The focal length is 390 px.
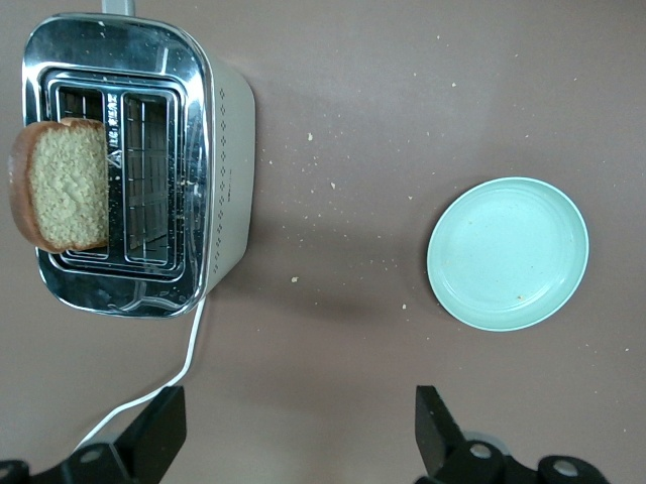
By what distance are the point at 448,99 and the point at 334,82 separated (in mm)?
137

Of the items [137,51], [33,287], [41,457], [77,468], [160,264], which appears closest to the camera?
[77,468]

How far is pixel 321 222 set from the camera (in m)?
0.503

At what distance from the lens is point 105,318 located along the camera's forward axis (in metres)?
0.545

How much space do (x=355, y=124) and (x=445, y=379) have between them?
1.212 ft

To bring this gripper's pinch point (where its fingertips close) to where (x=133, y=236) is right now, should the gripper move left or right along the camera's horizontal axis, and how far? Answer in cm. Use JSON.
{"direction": "left", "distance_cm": 15.6}

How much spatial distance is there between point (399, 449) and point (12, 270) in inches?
23.85

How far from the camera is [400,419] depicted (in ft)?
1.862

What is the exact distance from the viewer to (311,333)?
53.9cm

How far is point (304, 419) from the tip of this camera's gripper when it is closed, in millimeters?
452

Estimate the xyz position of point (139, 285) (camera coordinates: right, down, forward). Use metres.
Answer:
(-0.161, 0.034, 0.336)

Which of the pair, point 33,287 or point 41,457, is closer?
point 33,287

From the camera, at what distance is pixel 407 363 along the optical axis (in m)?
0.546

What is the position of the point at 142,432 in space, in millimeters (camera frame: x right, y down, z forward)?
(-55, 56, 116)

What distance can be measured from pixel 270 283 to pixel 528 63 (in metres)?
0.414

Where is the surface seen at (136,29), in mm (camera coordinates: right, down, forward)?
(-141, -161, 288)

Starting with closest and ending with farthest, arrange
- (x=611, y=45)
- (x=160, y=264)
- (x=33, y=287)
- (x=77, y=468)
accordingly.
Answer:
(x=77, y=468) → (x=160, y=264) → (x=611, y=45) → (x=33, y=287)

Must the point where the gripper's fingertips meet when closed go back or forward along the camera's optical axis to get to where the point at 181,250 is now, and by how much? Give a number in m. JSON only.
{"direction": "forward", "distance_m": 0.165}

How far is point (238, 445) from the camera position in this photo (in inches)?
23.12

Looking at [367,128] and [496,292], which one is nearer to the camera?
[367,128]

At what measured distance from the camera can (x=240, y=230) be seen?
44.9 cm

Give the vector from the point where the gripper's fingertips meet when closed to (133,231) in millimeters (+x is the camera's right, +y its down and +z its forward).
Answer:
(-156, -75, 171)

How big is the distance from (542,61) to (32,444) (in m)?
0.887

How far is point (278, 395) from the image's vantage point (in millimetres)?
564

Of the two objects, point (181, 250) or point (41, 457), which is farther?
point (41, 457)

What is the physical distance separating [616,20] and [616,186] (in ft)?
0.615

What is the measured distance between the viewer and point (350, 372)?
0.552 m
